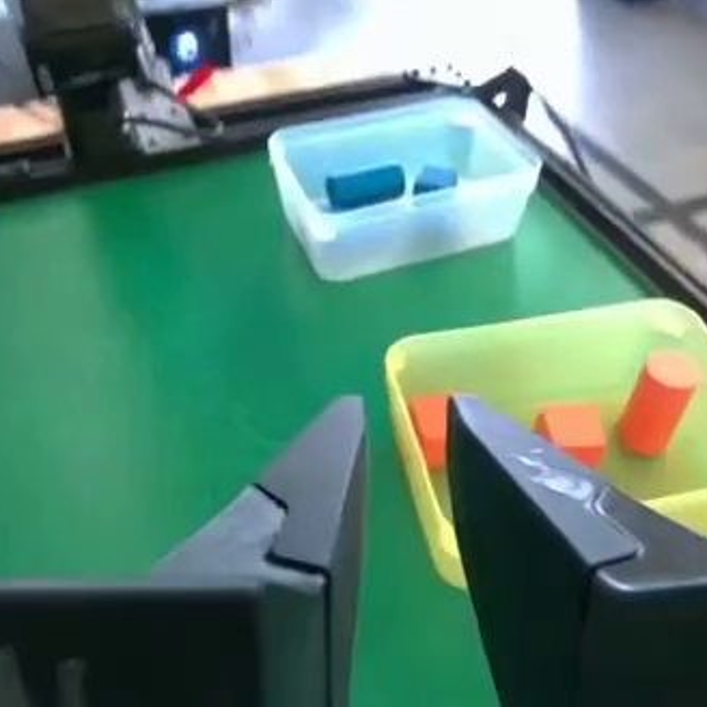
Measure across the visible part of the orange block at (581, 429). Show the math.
True span ~ 3.7 cm
Edge pixels: (547, 408), (605, 445)
Span in pixels = sqrt((605 - 547)**2 + (445 - 408)**2) = 69 px
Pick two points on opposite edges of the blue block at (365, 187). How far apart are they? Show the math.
True span ~ 6.2 cm
Edge pixels: (329, 194), (403, 181)
Span in pixels = sqrt((403 - 329)**2 + (194 - 181)**2) = 75 px
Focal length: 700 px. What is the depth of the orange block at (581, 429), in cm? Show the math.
Depth = focal length * true span / span in pixels = 700 * 3.7 / 69 = 37.5 cm
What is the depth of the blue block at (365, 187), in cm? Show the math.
Depth = focal length * true span / span in pixels = 700 * 6.2 / 75 = 57.9 cm
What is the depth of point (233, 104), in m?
0.676
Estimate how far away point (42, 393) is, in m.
0.464
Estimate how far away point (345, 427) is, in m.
0.091
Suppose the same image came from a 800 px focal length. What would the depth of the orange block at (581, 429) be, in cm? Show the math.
Depth = focal length * true span / span in pixels = 800 * 3.7 / 69 = 42.9 cm
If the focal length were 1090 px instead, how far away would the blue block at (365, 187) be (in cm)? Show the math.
Depth = focal length * true span / span in pixels = 1090 * 6.2 / 75 = 90.1 cm
